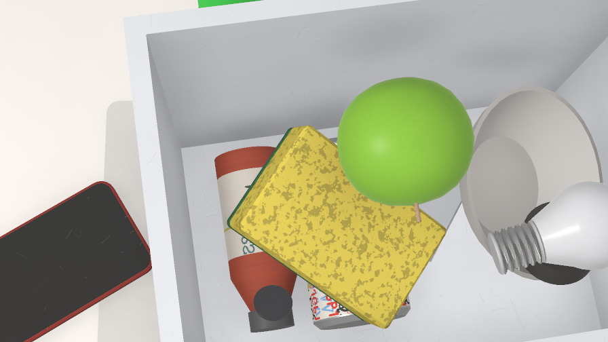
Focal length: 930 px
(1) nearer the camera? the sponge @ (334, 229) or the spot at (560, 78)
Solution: the sponge @ (334, 229)
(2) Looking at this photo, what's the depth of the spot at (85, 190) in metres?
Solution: 0.663 meters
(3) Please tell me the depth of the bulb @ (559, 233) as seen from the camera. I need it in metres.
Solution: 0.513 meters
